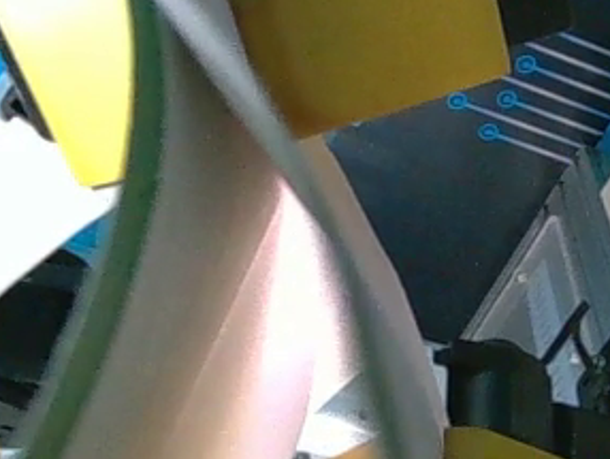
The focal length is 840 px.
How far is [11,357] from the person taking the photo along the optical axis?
43.9 centimetres

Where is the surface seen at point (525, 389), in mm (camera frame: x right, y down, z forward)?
(124, 90, 464)

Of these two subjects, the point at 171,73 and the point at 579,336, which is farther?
the point at 579,336

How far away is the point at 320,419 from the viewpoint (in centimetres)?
44.4

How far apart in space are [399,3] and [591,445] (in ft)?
1.468

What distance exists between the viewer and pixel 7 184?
1.038ft

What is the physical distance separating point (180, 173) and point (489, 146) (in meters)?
0.687

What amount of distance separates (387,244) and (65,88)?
28.91 inches

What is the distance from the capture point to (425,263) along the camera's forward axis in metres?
0.823

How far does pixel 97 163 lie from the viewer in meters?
0.088

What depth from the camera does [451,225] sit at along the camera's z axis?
793 millimetres

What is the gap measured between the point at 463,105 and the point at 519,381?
0.313 m

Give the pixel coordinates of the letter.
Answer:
[210,344]

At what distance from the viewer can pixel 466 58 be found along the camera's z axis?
82mm

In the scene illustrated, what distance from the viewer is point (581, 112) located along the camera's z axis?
704 millimetres

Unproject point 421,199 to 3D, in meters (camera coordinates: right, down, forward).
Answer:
(0.109, -0.028, 0.774)
